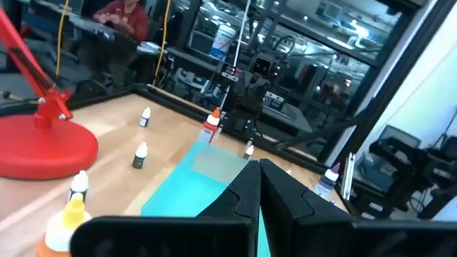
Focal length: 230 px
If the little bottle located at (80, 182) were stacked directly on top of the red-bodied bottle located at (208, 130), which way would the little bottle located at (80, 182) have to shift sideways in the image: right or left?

right

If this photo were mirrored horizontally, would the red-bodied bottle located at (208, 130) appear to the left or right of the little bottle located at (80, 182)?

left

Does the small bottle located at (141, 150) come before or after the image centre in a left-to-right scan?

before

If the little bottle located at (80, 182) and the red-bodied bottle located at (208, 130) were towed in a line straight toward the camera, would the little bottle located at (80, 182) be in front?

yes

